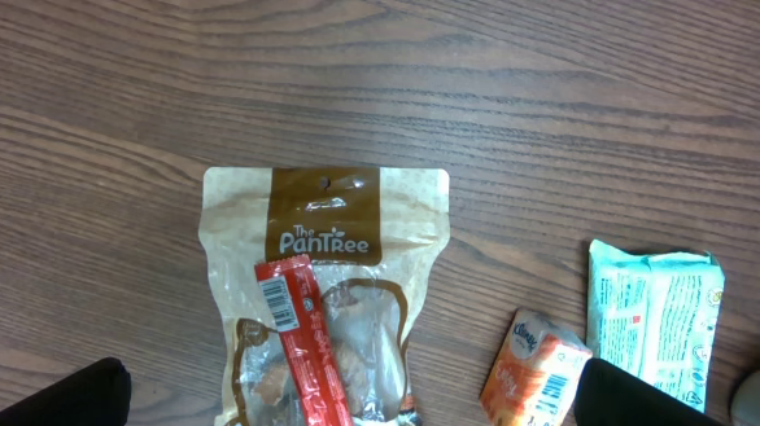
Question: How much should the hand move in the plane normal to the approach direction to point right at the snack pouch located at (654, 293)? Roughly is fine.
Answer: right 0.19 m, then down 0.07 m

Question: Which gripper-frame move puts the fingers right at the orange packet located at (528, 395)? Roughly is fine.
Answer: right 0.11 m, then down 0.12 m, then forward 0.11 m

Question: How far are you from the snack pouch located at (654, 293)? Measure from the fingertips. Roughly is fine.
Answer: 0.25 m

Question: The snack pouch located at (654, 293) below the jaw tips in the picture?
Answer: no

